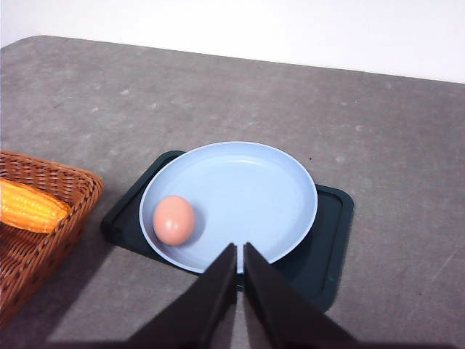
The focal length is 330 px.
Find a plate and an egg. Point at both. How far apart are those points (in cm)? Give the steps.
Plate: pixel (249, 193), depth ≈ 40.2 cm
Egg: pixel (173, 214), depth ≈ 33.9 cm
Offset across the image ≈ 8.3 cm
Depth offset = 40.2 − 33.9 = 6.3 cm
Total distance = √(offset across the image² + depth offset²) = √(8.3² + 6.3²) = 10.4 cm
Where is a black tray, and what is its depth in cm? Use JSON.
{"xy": [312, 268], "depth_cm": 33.1}
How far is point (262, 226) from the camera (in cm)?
36.5
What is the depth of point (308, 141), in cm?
49.3
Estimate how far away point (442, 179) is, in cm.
42.1
